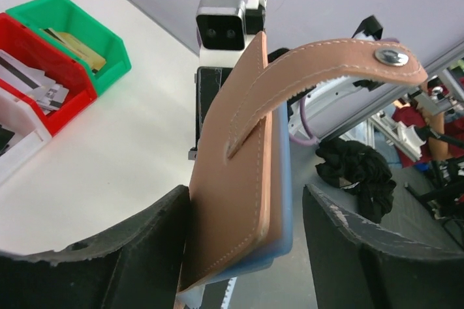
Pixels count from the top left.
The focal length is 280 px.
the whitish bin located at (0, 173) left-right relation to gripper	Left
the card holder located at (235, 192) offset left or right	3mm left
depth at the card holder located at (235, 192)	105mm
